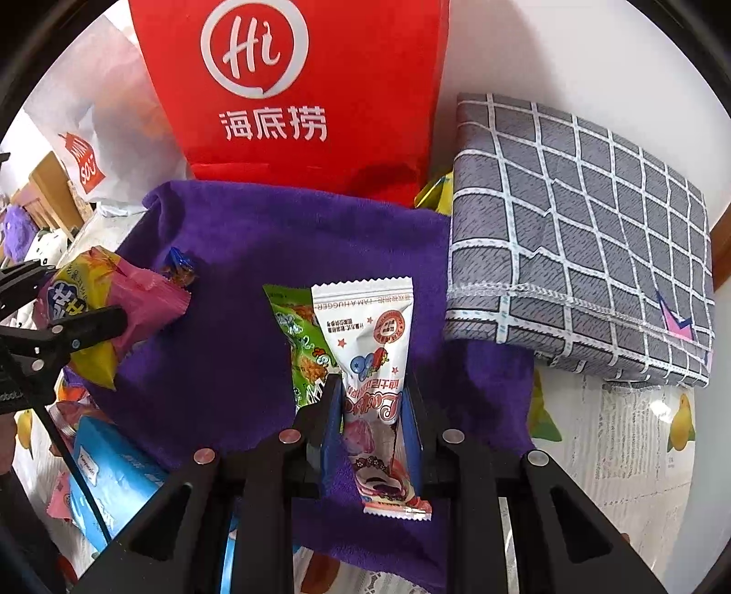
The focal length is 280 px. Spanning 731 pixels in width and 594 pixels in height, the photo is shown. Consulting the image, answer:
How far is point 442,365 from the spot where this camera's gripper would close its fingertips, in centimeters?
5.6

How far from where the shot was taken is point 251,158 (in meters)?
0.20

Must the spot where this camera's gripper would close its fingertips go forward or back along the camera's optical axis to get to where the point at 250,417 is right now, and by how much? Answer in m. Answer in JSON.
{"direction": "forward", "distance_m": 0.024}

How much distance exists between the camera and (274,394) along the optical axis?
0.16 m

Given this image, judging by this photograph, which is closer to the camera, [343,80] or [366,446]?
[366,446]

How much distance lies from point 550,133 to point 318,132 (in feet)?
0.65

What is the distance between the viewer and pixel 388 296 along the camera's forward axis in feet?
0.34

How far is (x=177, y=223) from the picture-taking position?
0.22 m

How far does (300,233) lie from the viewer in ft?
0.70

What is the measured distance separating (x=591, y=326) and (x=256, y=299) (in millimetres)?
224

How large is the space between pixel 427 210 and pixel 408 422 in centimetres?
14.9

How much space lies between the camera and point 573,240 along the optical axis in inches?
5.94

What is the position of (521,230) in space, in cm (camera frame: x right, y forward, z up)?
(9.1, 14.8, 4.9)

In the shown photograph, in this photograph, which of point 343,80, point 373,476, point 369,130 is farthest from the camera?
point 369,130

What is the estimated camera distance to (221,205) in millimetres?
219

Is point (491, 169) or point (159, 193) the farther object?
point (159, 193)

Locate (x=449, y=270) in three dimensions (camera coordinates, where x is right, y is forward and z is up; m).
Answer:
(0.045, 0.158, 0.023)

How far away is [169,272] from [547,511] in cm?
26.4

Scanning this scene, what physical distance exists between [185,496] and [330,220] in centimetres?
19.4

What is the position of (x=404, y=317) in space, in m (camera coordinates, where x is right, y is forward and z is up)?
(0.013, 0.107, -0.003)

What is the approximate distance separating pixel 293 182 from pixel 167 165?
0.542 feet

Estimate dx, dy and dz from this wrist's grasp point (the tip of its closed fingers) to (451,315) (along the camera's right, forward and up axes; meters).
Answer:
(0.042, 0.020, 0.034)

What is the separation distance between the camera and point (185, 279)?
18.6 centimetres

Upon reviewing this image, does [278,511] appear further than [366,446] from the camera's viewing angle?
No

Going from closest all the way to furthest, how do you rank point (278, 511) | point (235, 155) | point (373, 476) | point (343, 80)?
1. point (278, 511)
2. point (373, 476)
3. point (343, 80)
4. point (235, 155)

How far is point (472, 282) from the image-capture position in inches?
5.63

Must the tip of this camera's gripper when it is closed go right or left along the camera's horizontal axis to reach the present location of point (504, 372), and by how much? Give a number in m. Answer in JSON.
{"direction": "right", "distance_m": 0.069}
